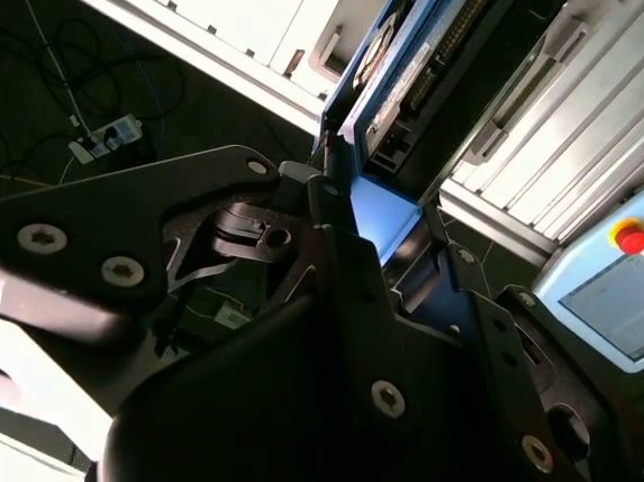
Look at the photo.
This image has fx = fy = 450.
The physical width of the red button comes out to 0.028 m.
